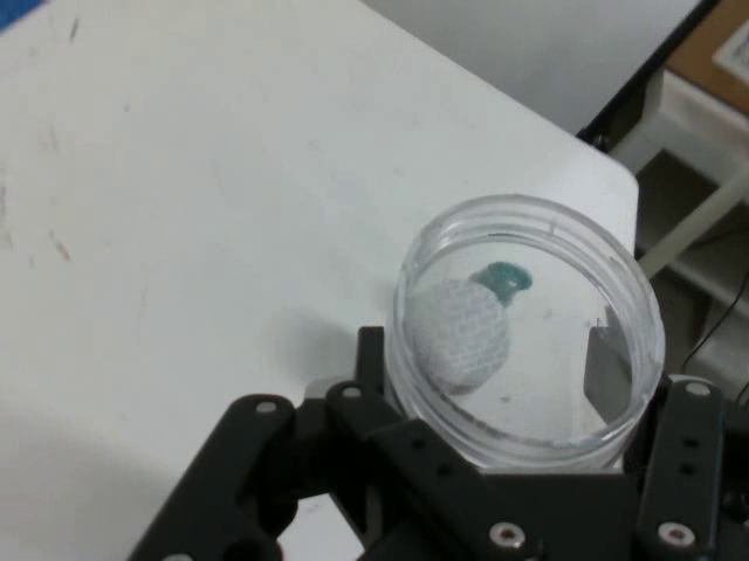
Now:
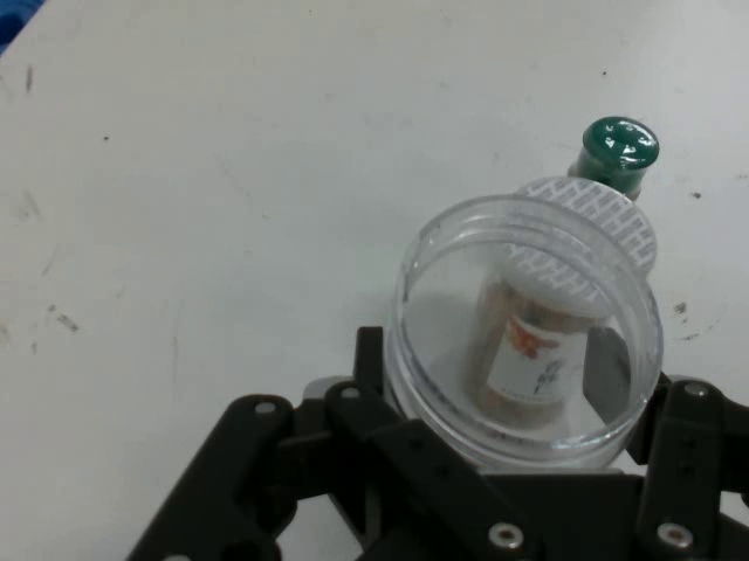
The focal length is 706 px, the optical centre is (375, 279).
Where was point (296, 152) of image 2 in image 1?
[275, 183]
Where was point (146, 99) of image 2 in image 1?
[169, 93]
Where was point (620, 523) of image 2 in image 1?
on the gripper
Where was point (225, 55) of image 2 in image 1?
[241, 82]
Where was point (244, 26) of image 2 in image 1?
[262, 63]
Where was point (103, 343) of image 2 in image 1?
[87, 278]
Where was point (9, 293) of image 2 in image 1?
[20, 211]
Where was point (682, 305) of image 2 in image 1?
[506, 398]
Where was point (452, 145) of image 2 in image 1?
[390, 223]
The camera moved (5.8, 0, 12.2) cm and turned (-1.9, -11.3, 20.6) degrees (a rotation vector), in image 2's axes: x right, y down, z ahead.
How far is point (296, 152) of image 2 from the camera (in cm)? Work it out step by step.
In image 1: (275, 183)
Lens distortion: small
Without the rotation = (275, 183) rotated by (1.9, 11.3, -20.6) degrees = (381, 177)
Parallax in x = 381 − 296 = 85 px
Pixels from centre = 381 − 375 = 6 px
Depth = (focal length × move right − pixels from centre × move ahead) / parallax = (706 × 5.8 − 6 × 12.2) / 85 = (4094.8 − 73.2) / 85 = 4021.6 / 85 = 47.3 cm
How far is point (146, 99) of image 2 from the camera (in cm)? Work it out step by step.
In image 1: (169, 93)
Lens distortion: small
Without the rotation = (169, 93) rotated by (1.9, 11.3, -20.6) degrees = (256, 134)
Parallax in x = 256 − 146 = 110 px
Pixels from centre = 256 − 375 = -119 px
Depth = (focal length × move right − pixels from centre × move ahead) / parallax = (706 × 5.8 − (-119) × 12.2) / 110 = (4094.8 − (-1451.8)) / 110 = 5546.6 / 110 = 50.4 cm
